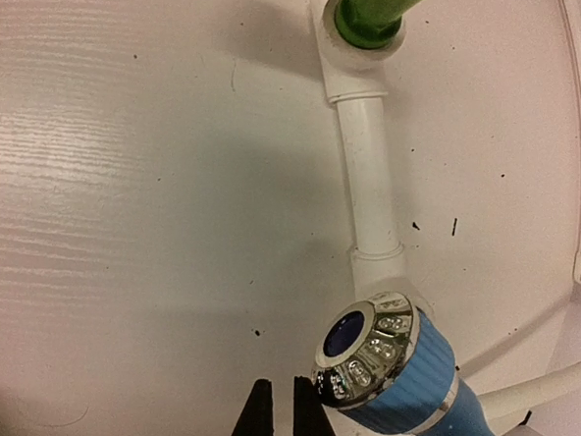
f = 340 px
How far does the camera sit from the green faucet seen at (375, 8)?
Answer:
10.7 cm
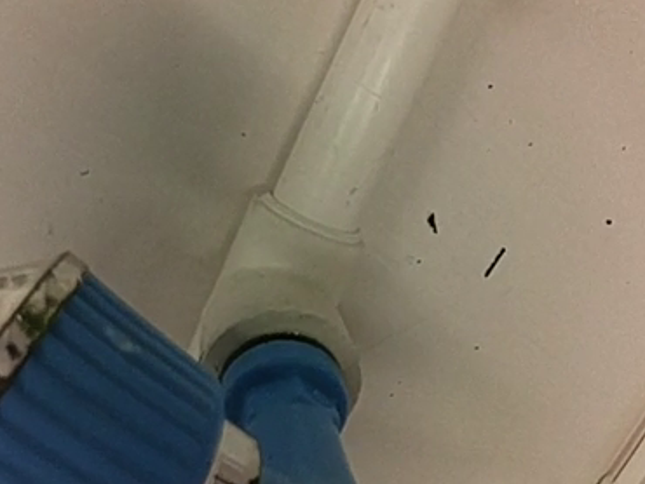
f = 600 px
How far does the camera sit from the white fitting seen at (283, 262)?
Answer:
16.3 cm
